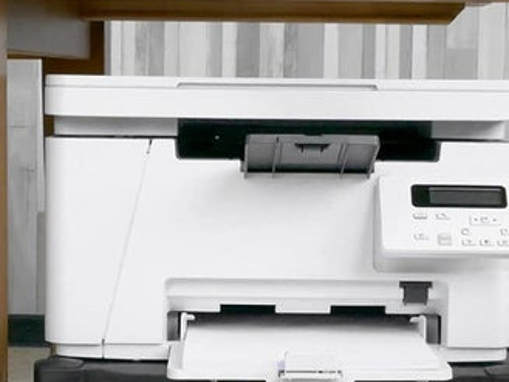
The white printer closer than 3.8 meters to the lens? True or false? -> True.
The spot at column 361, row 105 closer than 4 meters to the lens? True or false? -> True.
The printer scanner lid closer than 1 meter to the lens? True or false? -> False.
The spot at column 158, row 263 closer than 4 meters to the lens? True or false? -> True.
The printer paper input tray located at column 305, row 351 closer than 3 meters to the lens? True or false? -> True.
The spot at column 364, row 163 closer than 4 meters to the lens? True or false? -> True.
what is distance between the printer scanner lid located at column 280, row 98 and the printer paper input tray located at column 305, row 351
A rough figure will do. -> 0.2 meters.
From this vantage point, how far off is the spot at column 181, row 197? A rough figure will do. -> 1.8 meters.
